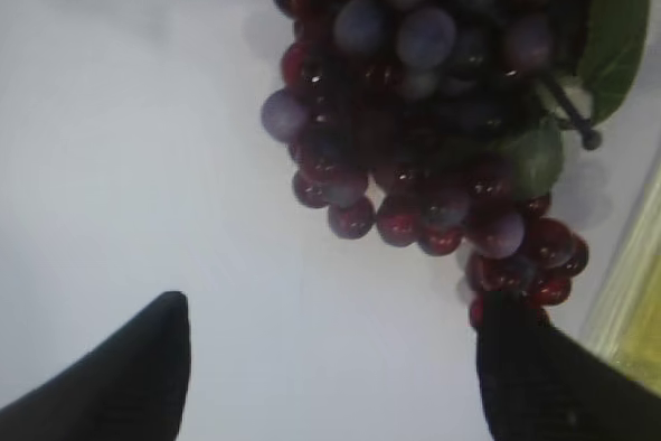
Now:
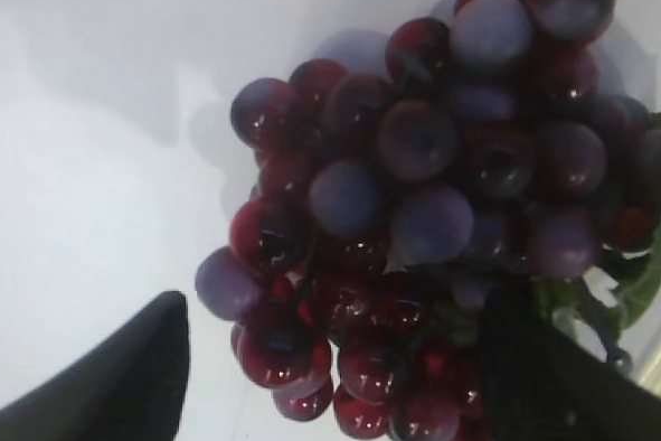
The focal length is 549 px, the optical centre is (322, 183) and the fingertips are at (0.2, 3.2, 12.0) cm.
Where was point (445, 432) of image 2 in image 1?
[458, 213]
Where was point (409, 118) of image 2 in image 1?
out of view
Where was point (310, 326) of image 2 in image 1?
[347, 141]
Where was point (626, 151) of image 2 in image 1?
out of view
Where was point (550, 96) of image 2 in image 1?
out of view
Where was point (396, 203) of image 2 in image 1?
[398, 26]
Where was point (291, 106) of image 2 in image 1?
out of view
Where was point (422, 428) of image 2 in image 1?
[440, 209]
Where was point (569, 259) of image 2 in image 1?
[535, 54]
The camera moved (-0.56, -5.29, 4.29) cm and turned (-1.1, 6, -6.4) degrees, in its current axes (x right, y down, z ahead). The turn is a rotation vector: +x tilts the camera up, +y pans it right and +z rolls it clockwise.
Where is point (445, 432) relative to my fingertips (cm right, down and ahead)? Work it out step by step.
Match in image 1: (458, 213)
Lens distortion: small
Without the rotation = (458, 213) rotated by (1.1, -6, 6.4) degrees = (395, 213)
Shift in y = 213 - 432 = -219 px
Pixels from centre = 213 - 183 = 30 px
Depth = (focal length · move down - pixels from centre · move ahead) / shift = (549 · (-5.29) - 30 · 4.29) / (-219) = (-2904.21 - 128.7) / (-219) = -3032.91 / (-219) = 13.8 cm
Right of the camera = (x - centre x) · depth / focal length = (445 - 322) · 13.8 / 549 = 3.1 cm
Down from the camera = (y - centre y) · depth / focal length = (432 - 183) · 13.8 / 549 = 6.3 cm
Offset = (right, down, depth) - fingertips = (3.1, 6.3, 13.8) - (0.2, 3.2, 12.0) = (2.9, 3.1, 1.8) cm
Between the fingers? no
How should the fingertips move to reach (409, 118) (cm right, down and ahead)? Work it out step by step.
Match in image 1: out of view, so can't triangulate
Depth ≈ 12.0 cm
Right of the camera = (x - centre x) · depth / focal length = (409 - 322) · 12.0 / 549 = 1.9 cm
Down from the camera = (y - centre y) · depth / focal length = (118 - 183) · 12.0 / 549 = -1.4 cm
Offset = (right, down, depth) - fingertips = (1.9, -1.4, 12.0) - (0.2, 3.2, 12.0) = (1.7, -4.6, 0.0) cm
Between the fingers? no
